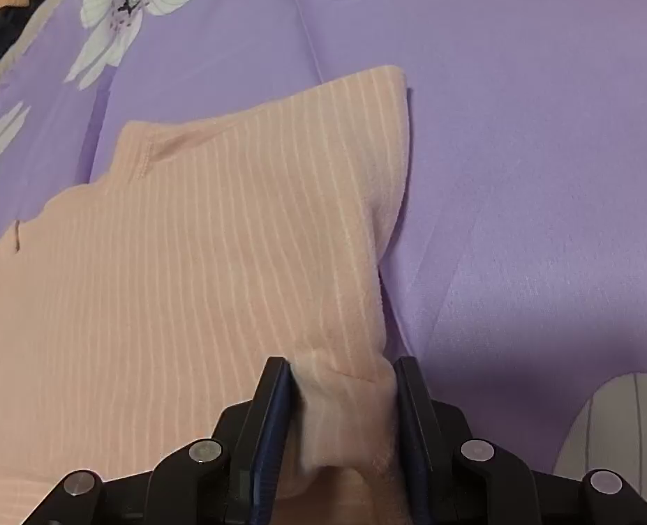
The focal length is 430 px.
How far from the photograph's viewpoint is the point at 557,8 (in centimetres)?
16.1

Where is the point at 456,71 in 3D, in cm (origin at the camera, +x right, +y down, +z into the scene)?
(5.5, -8.1, 16.3)

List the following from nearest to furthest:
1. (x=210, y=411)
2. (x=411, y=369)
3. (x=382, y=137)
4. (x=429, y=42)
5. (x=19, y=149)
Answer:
(x=411, y=369) → (x=210, y=411) → (x=382, y=137) → (x=429, y=42) → (x=19, y=149)

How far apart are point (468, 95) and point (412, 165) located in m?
0.04

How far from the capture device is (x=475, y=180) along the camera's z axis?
0.13 meters

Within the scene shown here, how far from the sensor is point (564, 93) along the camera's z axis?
0.14 metres

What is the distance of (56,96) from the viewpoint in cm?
38.2

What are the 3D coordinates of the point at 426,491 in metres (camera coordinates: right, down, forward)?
(0.018, 0.041, 0.068)

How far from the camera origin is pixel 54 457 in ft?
0.44

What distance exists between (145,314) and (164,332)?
0.046ft

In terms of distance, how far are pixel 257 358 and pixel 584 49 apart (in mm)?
178

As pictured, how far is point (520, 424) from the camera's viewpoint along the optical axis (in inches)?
3.61

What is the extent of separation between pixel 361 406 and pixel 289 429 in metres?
0.02

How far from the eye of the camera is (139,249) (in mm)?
167

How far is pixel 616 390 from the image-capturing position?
0.280 feet

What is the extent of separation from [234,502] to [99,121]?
0.29 m

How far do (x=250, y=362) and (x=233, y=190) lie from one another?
0.07 meters

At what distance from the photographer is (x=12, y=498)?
13.4 cm

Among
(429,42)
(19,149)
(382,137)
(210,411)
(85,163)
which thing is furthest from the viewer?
(19,149)

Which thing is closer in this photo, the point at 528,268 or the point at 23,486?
the point at 528,268

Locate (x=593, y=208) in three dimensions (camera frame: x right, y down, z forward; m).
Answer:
(0.081, -0.016, 0.111)

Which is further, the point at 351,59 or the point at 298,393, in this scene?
the point at 351,59

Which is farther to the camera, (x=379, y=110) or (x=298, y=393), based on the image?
(x=379, y=110)
